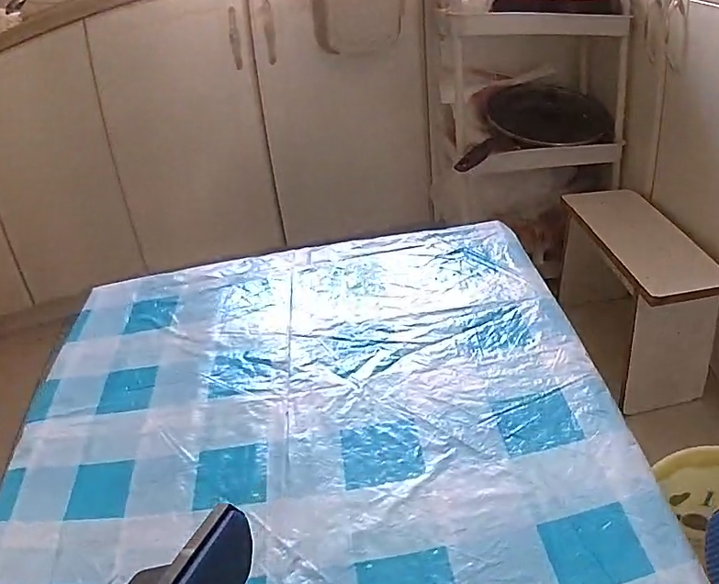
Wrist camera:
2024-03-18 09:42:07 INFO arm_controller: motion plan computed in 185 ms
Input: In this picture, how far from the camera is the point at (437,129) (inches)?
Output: 48.4 inches
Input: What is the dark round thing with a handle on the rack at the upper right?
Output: Pan
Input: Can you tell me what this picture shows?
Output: A table with a shiny blue-and-white checked cover stands in a room with pale cupboards, a rack holding a dark pan, and a small bench.
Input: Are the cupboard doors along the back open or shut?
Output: Shut
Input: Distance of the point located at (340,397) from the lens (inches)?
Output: 16.9 inches
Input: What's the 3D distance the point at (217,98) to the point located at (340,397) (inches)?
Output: 37.3 inches
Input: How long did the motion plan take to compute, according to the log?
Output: 185 ms
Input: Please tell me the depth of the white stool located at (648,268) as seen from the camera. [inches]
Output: 31.8 inches
